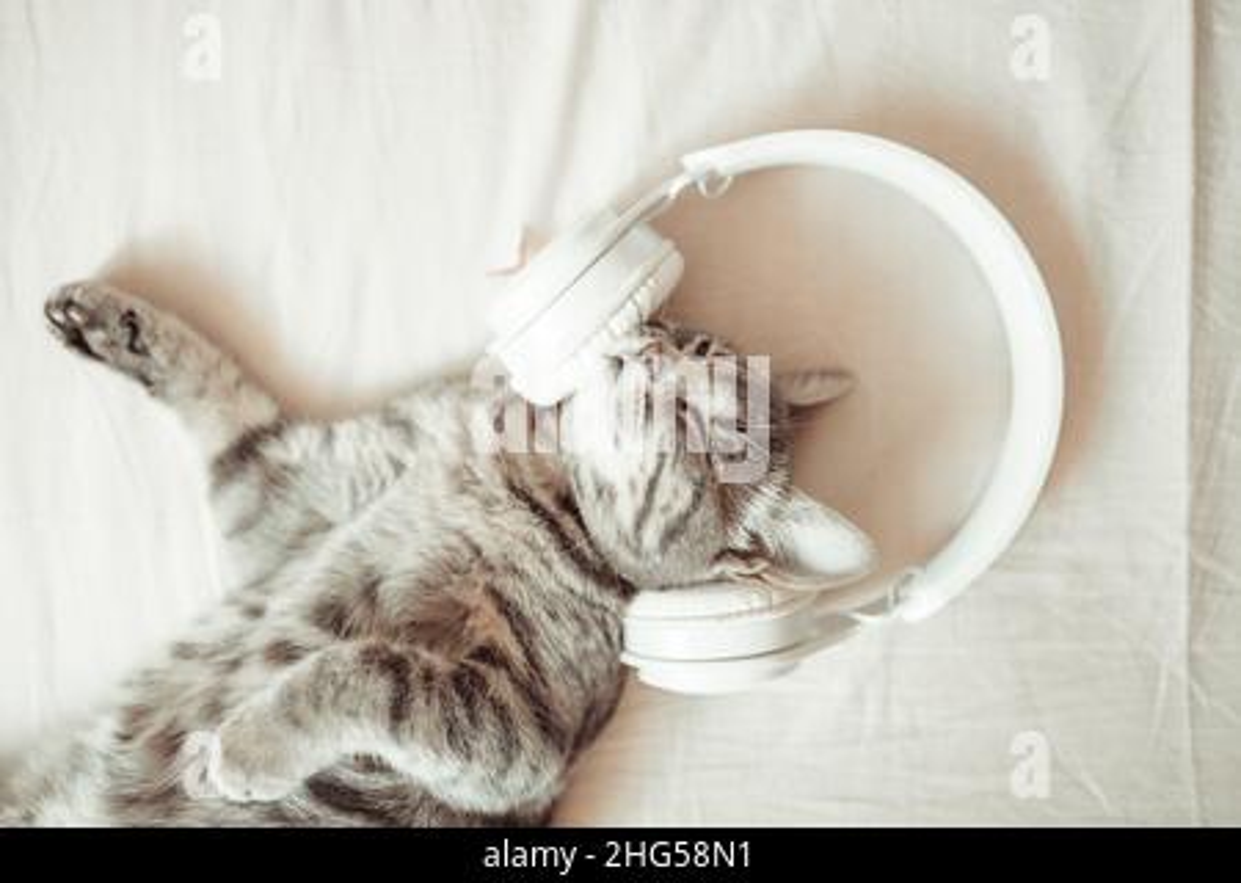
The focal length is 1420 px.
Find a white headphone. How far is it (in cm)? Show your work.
Pixel: (649, 269)
Edges: (638, 202), (941, 605)
Apparent size = √((941 − 638)² + (605 − 202)²) = 504 px
Real size ≈ 17.2 cm
Depth = focal length × real size ÷ apparent size = 1420 × 17.2 ÷ 504 = 48.5 cm
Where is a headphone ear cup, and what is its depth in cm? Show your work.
Pixel: (591, 315)
Edges: (514, 387), (668, 241)
Apparent size = √((668 − 514)² + (387 − 241)²) = 212 px
Real size ≈ 7.1 cm
Depth = focal length × real size ÷ apparent size = 1420 × 7.1 ÷ 212 = 47.6 cm
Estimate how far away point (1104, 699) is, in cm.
55.9
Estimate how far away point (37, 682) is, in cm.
55.3
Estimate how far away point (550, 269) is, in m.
0.47
